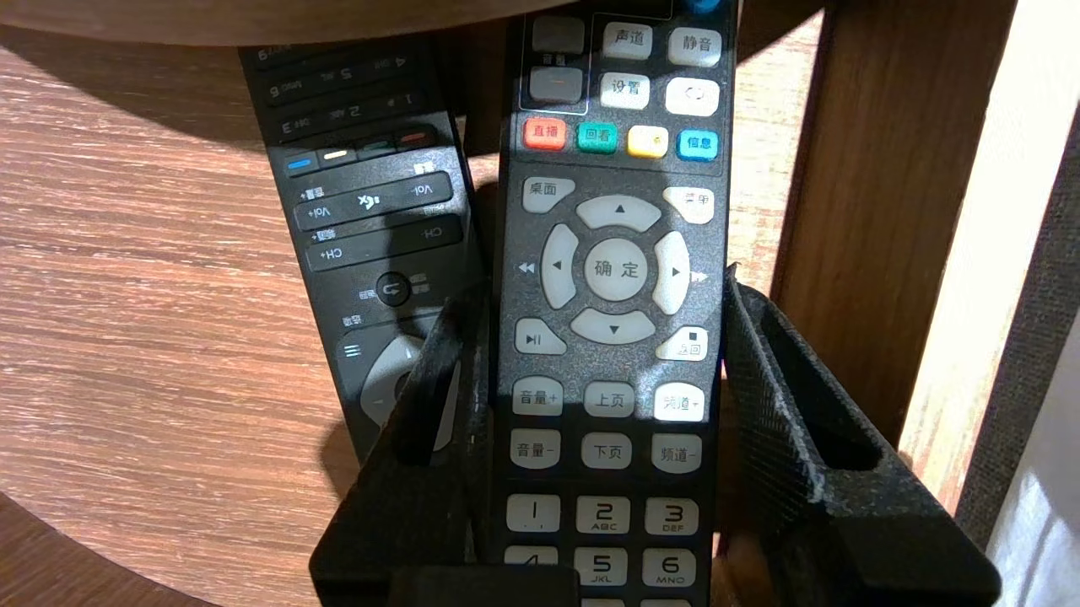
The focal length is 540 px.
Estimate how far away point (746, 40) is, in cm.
14.6
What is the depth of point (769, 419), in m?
0.073
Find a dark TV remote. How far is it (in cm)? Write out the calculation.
Position in the image: (350, 104)
Endpoints: (297, 255), (469, 205)
Span in the image = √((469 - 297)² + (255 - 205)²) = 179 px
Physical span ≈ 4.6 cm
Depth = focal length × physical span / span in the image = 540 × 4.6 / 179 = 13.9 cm
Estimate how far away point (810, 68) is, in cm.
14.7
